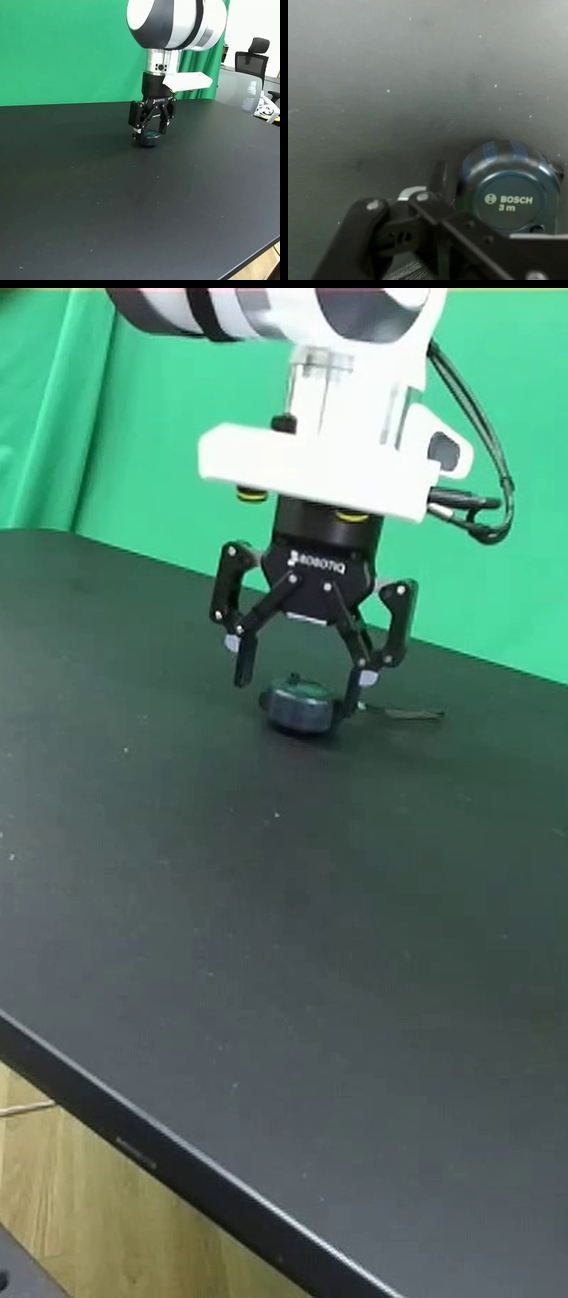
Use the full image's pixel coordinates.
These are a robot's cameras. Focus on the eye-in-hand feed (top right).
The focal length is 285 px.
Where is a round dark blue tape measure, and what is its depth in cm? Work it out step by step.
Location: (510, 191)
Edge pixels: (458, 180), (559, 193)
Size in the image = sqrt((559 - 458)**2 + (193 - 180)**2) = 102 px
Physical size ~ 5.7 cm
Distance = focal length * physical size / size in the image = 285 * 5.7 / 102 = 15.9 cm
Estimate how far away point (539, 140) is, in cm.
18.3
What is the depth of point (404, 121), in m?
0.180
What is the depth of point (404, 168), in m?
0.188
